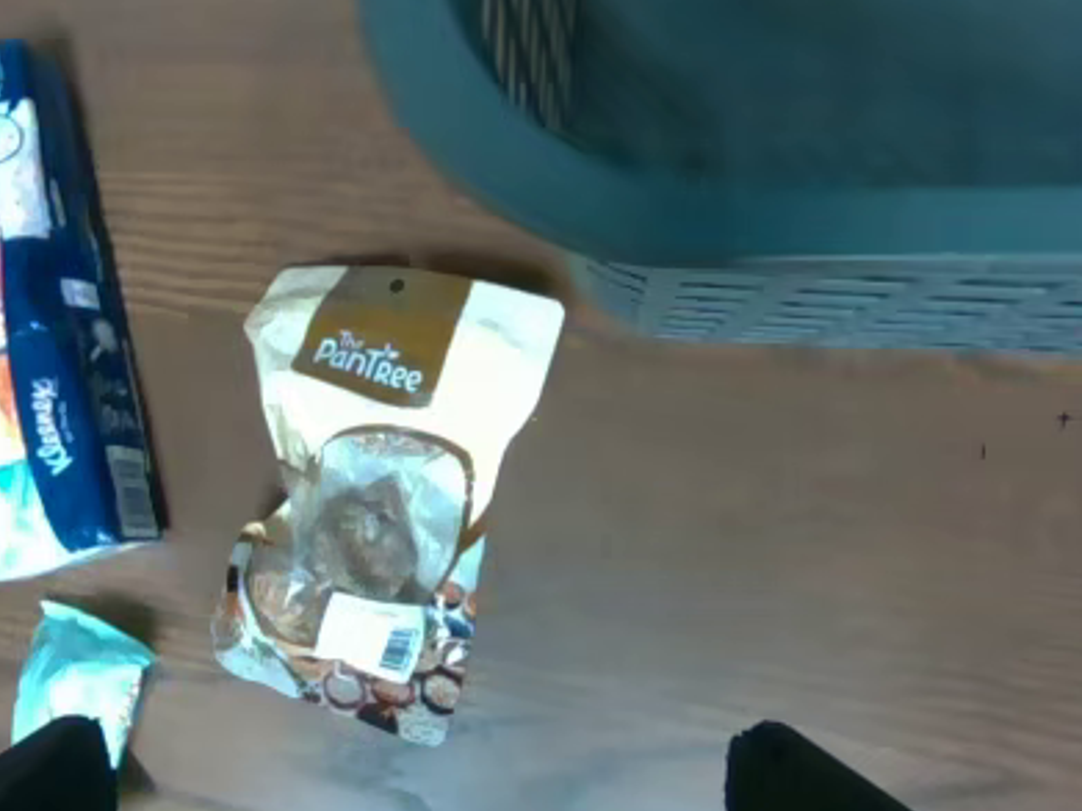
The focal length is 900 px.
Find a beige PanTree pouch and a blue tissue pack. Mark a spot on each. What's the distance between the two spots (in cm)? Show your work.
Beige PanTree pouch: at (399, 350), depth ≈ 41.0 cm
Blue tissue pack: at (26, 286), depth ≈ 42.9 cm
Difference in the image plane ≈ 18.2 cm
Depth difference = 42.9 - 41.0 = 1.9 cm
Total distance = sqrt(difference in the image plane^2 + depth difference^2) = sqrt(18.2^2 + 1.9^2) = 18.3 cm
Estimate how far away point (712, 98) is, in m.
0.445
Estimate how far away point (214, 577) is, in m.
0.465
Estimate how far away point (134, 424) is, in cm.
45.9
